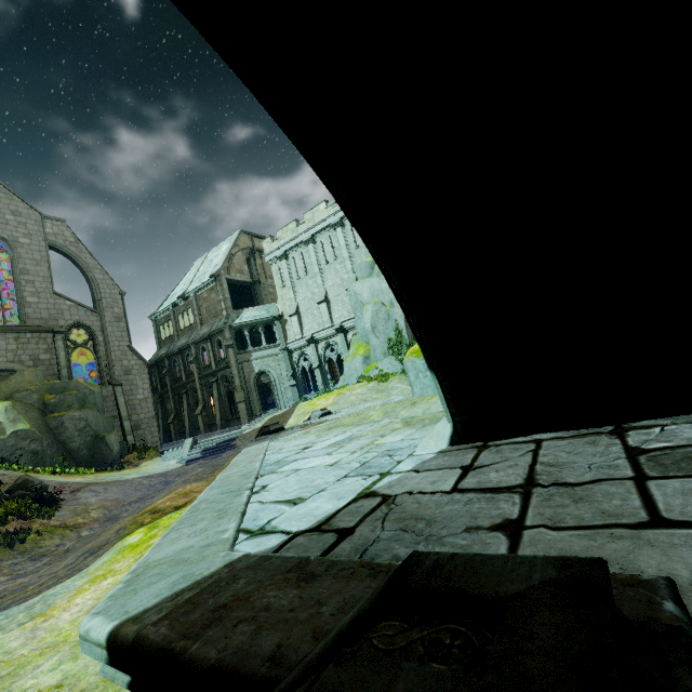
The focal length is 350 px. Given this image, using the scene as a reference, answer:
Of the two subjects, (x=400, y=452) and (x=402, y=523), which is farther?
(x=400, y=452)

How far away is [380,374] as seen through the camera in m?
22.7

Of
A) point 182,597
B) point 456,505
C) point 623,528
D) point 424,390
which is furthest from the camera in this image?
point 424,390

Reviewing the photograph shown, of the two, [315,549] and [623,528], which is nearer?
[623,528]

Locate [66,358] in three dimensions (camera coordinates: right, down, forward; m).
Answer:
(-20.54, 0.91, 25.42)

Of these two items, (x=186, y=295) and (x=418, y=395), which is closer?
(x=418, y=395)

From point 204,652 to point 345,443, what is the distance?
450 centimetres

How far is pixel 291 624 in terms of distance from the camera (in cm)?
130

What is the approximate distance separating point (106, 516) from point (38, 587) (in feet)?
24.8

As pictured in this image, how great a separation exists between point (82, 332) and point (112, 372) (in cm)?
474

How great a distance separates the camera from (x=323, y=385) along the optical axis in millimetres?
29969

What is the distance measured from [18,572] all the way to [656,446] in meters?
13.6

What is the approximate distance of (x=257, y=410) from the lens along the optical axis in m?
31.0

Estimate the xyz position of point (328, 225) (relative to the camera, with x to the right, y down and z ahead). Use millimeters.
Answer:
(-1536, -10377, 29781)

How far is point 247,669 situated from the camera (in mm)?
1132

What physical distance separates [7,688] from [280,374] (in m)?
28.9

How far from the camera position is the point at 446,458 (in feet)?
10.5

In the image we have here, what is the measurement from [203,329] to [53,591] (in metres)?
30.9

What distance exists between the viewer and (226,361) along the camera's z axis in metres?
31.6

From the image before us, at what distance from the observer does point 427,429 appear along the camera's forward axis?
5.03 m

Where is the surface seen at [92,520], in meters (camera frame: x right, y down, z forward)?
(-9.30, 6.41, 12.70)

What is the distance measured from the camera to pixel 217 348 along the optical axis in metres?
32.7

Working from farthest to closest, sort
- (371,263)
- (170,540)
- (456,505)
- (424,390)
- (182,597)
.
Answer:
(371,263), (424,390), (170,540), (456,505), (182,597)
